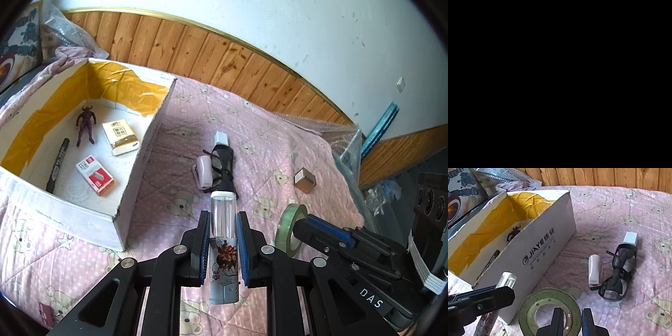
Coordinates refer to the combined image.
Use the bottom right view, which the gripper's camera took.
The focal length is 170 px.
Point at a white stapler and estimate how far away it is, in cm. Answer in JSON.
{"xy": [595, 271], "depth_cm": 30.9}
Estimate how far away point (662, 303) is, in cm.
27.3
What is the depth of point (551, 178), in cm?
73.9
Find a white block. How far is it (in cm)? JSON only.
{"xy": [631, 239], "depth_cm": 37.3}
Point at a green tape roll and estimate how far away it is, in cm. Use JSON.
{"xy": [541, 319], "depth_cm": 29.5}
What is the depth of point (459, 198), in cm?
69.2
